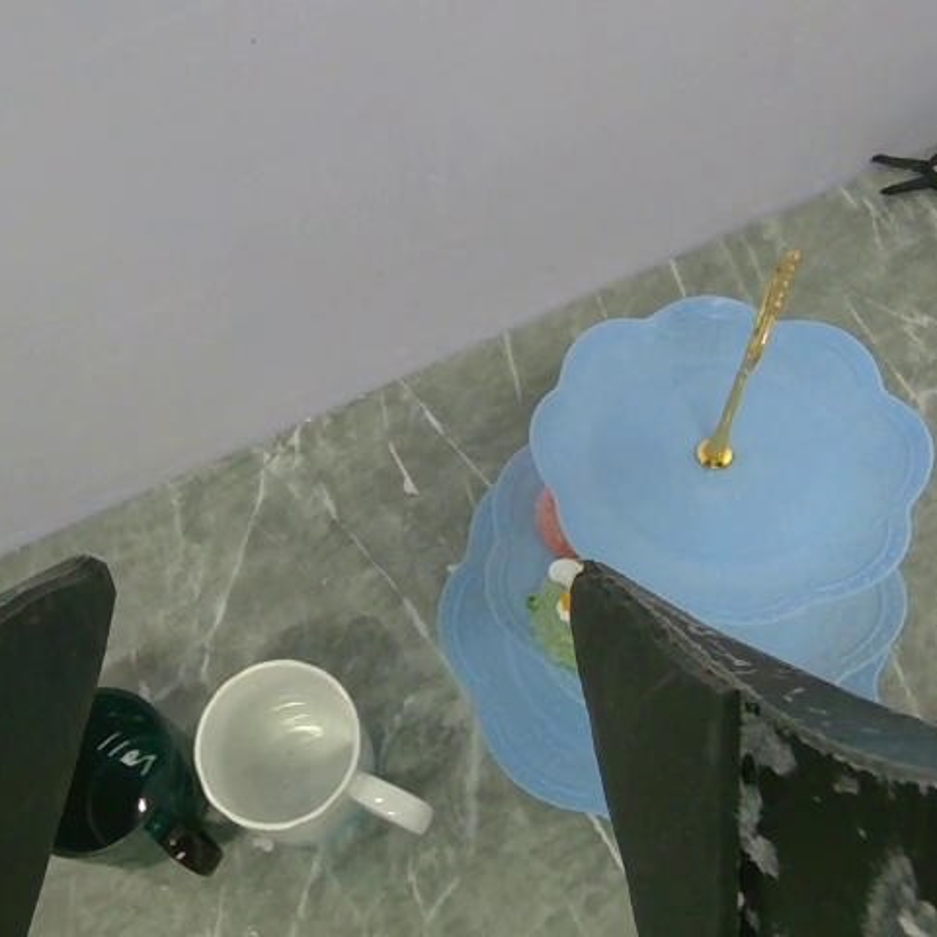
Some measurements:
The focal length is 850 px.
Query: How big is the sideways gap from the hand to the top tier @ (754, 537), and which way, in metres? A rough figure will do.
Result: 0.16 metres to the right.
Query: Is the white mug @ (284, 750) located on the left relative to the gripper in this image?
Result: Yes.
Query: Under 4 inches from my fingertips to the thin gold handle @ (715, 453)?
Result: No.
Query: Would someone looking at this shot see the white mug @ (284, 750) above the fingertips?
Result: No.
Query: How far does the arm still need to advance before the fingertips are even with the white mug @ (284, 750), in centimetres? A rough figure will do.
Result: 11 centimetres.
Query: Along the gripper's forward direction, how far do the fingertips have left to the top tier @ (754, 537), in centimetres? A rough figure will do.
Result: 11 centimetres.
